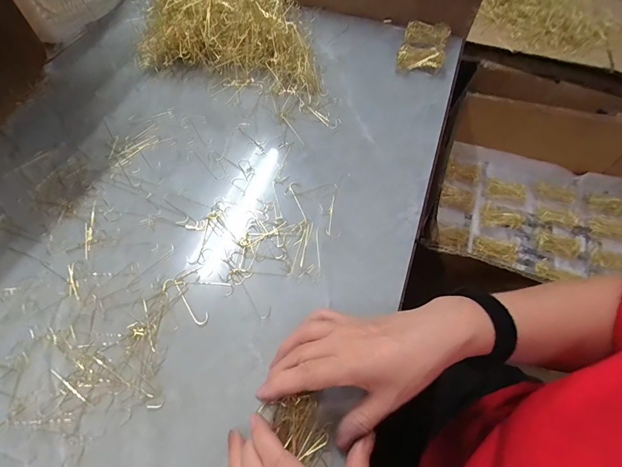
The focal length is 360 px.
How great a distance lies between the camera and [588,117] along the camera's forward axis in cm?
61.0

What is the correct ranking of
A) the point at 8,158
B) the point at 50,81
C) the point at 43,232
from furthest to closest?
the point at 50,81 → the point at 8,158 → the point at 43,232

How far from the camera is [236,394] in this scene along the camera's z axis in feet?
1.036

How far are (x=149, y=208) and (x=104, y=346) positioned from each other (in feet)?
0.521

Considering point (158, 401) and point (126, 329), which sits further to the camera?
point (126, 329)

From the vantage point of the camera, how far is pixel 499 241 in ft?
2.106

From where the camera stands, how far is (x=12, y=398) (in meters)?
0.315

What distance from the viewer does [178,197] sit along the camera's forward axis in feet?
1.406

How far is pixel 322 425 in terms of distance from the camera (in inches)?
11.86

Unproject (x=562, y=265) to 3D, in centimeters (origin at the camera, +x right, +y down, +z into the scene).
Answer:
(43.3, 5.5, 62.0)

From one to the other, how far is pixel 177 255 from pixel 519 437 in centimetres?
34.0

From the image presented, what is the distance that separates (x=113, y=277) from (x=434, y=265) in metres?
0.468

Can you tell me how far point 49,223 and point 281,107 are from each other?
0.323m

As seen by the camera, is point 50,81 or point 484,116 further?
point 484,116

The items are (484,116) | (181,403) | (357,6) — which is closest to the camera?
(181,403)

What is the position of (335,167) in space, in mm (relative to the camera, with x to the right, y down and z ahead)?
(30, -84, 454)

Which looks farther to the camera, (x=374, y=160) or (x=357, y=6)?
(x=357, y=6)

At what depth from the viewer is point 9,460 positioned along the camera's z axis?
29.1cm

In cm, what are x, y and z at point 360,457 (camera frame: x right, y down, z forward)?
(3.8, 17.3, 27.8)

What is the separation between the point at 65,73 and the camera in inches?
21.65

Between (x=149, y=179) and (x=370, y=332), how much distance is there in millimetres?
326

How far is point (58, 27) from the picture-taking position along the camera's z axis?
2.008 ft

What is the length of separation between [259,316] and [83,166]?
308mm
